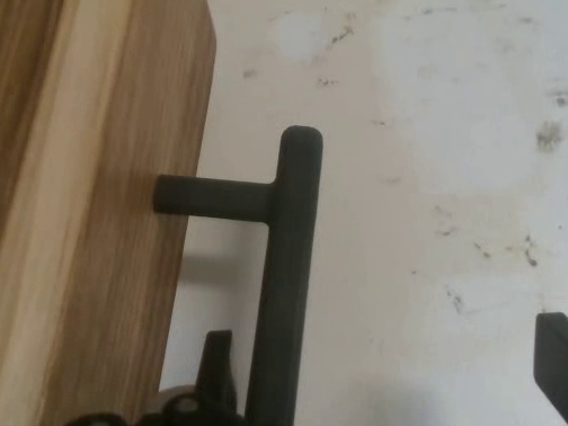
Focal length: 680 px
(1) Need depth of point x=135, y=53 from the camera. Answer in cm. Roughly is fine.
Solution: Point x=135, y=53 sits about 20 centimetres away.
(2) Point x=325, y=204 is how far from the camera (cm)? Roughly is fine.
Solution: Approximately 30 centimetres.
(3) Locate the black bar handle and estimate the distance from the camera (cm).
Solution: x=286, y=285, 22 centimetres
